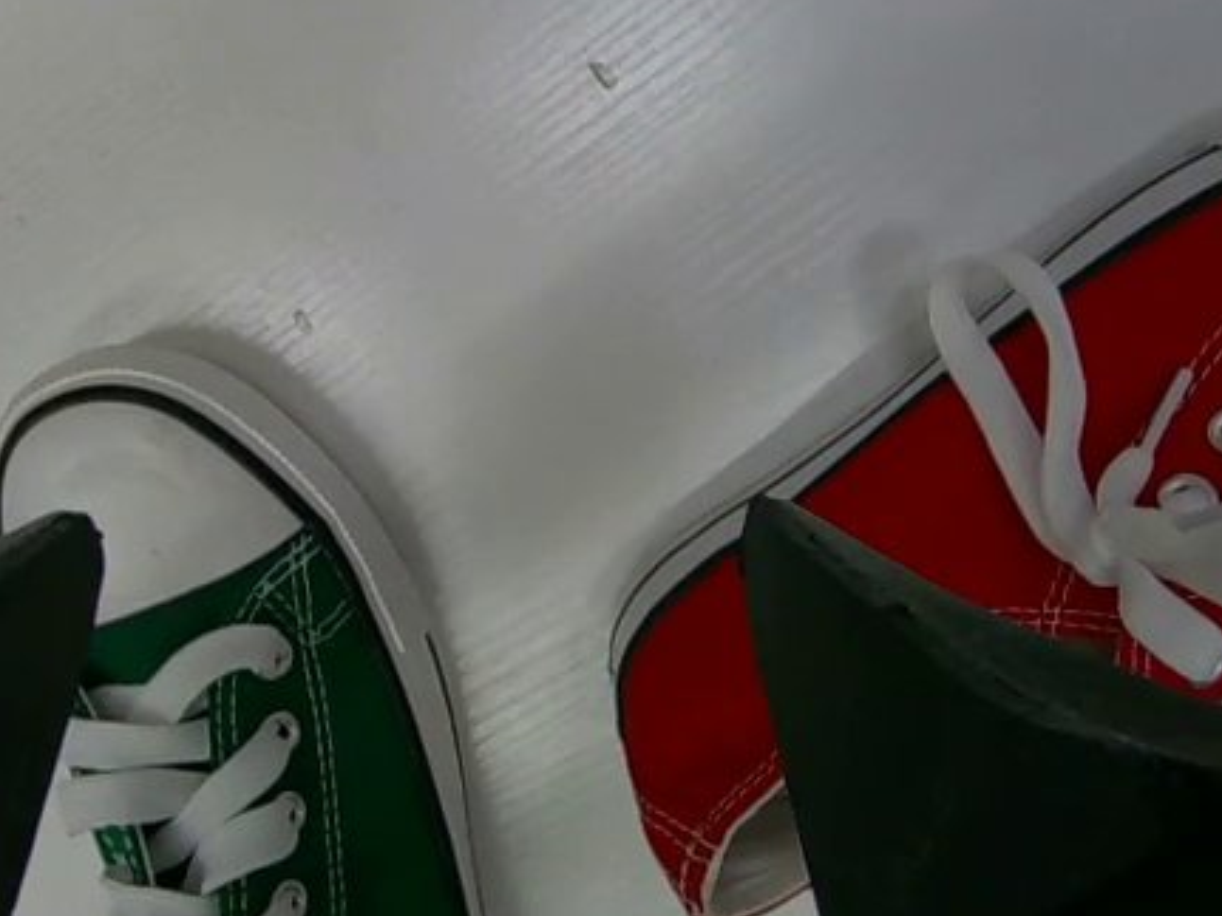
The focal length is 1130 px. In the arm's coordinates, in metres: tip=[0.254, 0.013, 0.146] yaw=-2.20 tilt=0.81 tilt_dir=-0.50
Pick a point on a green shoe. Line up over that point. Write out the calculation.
Green shoe: pixel (265, 784)
Where the gripper would land: (508, 431)
Gap right in the picture ~ -0.047 m
Gap up in the picture ~ -0.069 m
Picture right, in the arm's axes = (cos(yaw), sin(yaw)) = (cos(-2.20), sin(-2.20)) = (-0.589, -0.808)
Picture up, in the arm's axes = (-sin(yaw), cos(yaw)) = (0.808, -0.589)
Move = gap right * picture right + gap up * picture up = -0.047 * (-0.589, -0.808) + (-0.069) * (0.808, -0.589) = (-0.028, 0.079) m
New position = tip + move = (0.254, 0.013) + (-0.028, 0.079) = (0.226, 0.092) m
Distance to move = sqrt((-0.028)**2 + 0.079**2) = 0.084 m
Lined up already (within 0.02 m)? 0.084 >= 0.02, so no
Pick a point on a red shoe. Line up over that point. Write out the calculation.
Red shoe: pixel (1203, 562)
Where the gripper would land: (508, 431)
Gap right in the picture ~ 0.122 m
Gap up in the picture ~ -0.014 m
Picture right, in the arm's axes = (cos(yaw), sin(yaw)) = (cos(-2.20), sin(-2.20)) = (-0.589, -0.808)
Picture up, in the arm's axes = (-sin(yaw), cos(yaw)) = (0.808, -0.589)
Move = gap right * picture right + gap up * picture up = 0.122 * (-0.589, -0.808) + (-0.014) * (0.808, -0.589) = (-0.083, -0.090) m
New position = tip + move = (0.254, 0.013) + (-0.083, -0.090) = (0.171, -0.077) m
Distance to move = sqrt((-0.083)**2 + (-0.090)**2) = 0.122 m
Lined up already (within 0.02 m)? 0.122 >= 0.02, so no
